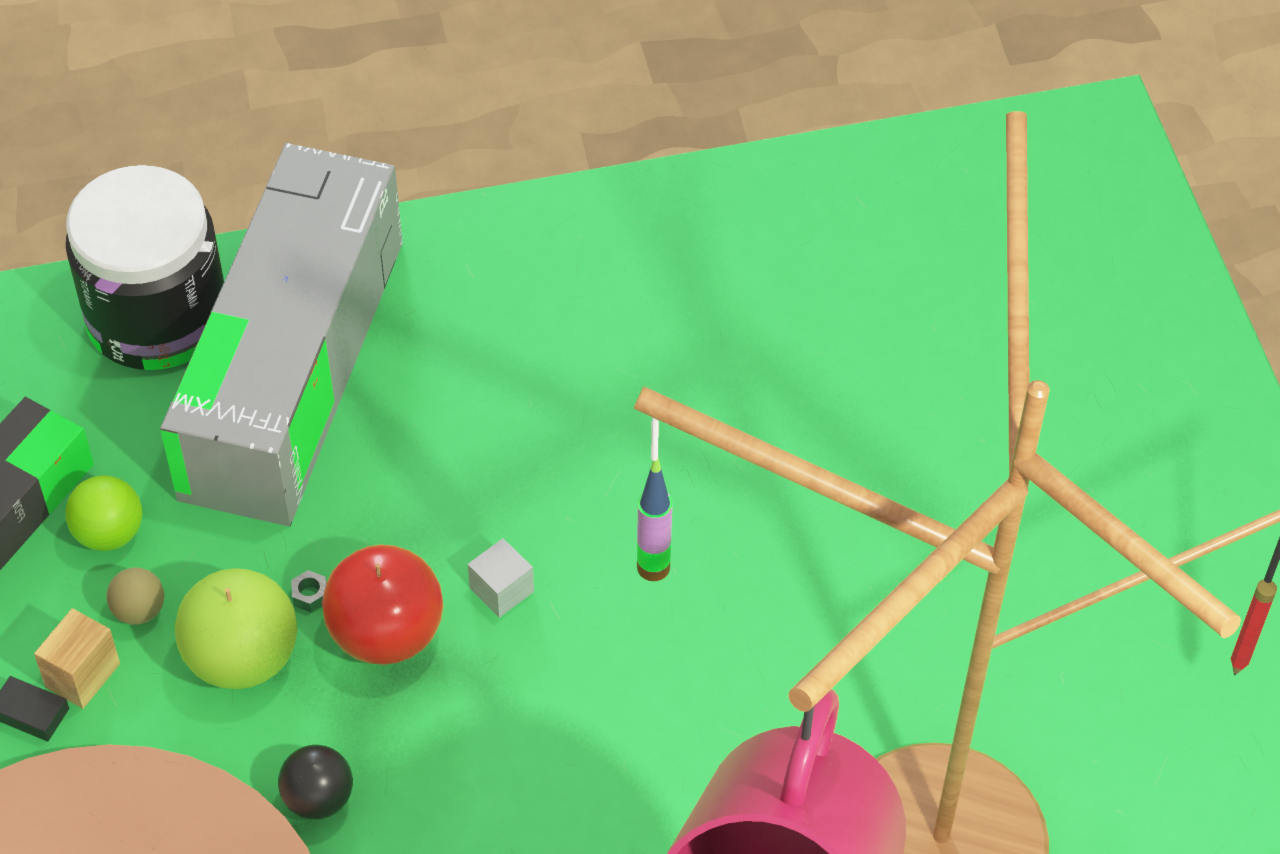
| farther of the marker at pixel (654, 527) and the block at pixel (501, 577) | block |
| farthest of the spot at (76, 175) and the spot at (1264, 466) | spot at (76, 175) |
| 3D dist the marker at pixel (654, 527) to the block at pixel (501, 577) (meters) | 0.26 |
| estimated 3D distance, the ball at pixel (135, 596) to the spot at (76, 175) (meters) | 1.38 |
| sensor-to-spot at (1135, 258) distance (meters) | 1.70 |
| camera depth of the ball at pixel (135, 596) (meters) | 1.52 |
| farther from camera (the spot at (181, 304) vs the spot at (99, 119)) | spot at (99, 119) |
